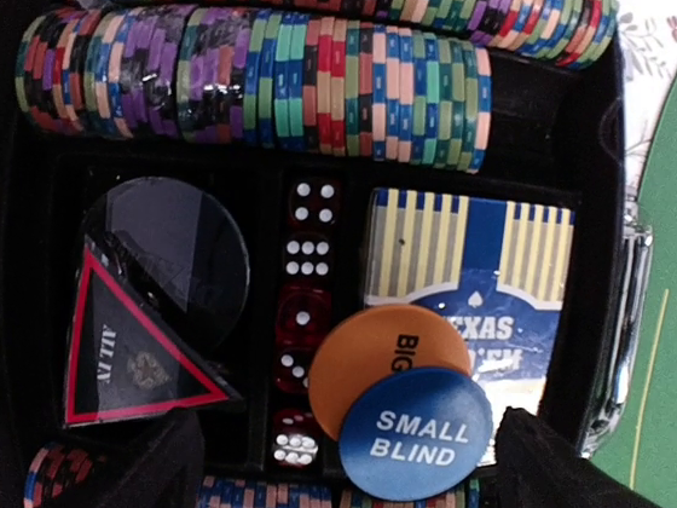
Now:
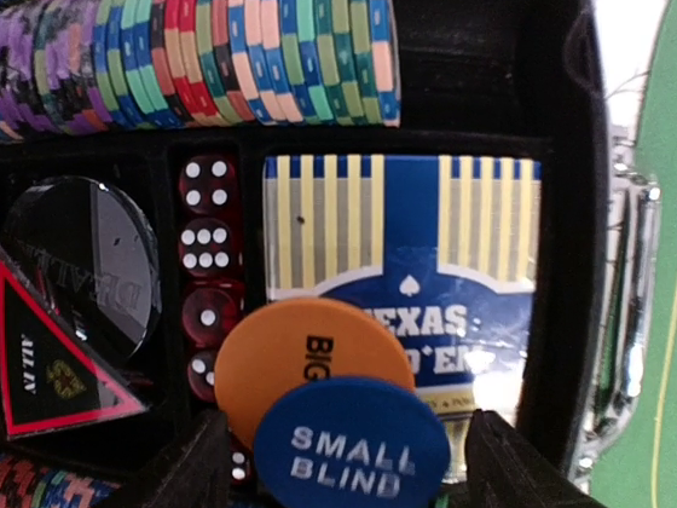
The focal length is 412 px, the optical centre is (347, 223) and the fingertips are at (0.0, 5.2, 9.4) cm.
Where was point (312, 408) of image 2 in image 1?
[398, 394]
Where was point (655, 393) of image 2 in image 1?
[638, 406]
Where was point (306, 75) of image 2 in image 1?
[427, 129]
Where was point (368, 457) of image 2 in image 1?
[434, 434]
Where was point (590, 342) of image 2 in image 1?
[602, 353]
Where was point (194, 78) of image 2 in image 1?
[336, 116]
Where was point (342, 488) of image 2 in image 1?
[410, 461]
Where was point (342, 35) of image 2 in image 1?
[459, 103]
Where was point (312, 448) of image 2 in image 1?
[393, 428]
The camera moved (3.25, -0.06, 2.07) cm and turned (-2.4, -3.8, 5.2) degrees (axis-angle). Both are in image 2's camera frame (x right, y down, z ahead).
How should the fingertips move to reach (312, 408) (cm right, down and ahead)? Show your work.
In image 1: (398, 394)
Lens distortion: noticeable, but triangulation still works here
Without the rotation = (398, 394) rotated by (2.4, 3.8, -5.2) degrees = (439, 369)
Disparity in x = 439 − 312 = 127 px
Pixels from centre = 439 − 347 = 92 px
Depth = (focal length × move right − pixels from centre × move ahead) ÷ disparity = (412 × 3.25 − 92 × 2.07) ÷ 127 = (1339 − 190.44) ÷ 127 = 1148.56 ÷ 127 = 9.0 cm
Right of the camera ≈ -0.8 cm
Down from the camera ≈ 4.4 cm
Offset = (right, down, depth) − fingertips = (-0.8, 4.4, 9.0) − (0.0, 5.2, 9.4) = (-0.8, -0.8, -0.4) cm
Between the fingers? yes
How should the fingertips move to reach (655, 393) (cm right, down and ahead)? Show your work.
In image 1: (638, 406)
Lens distortion: too large to triangulate
Depth by eye ≈ 12.7 cm
Right of the camera ≈ 12.7 cm
Down from the camera ≈ 7.0 cm
Offset = (right, down, depth) − fingertips = (12.7, 7.0, 12.7) − (0.0, 5.2, 9.4) = (12.7, 1.8, 3.3) cm
Between the fingers? no
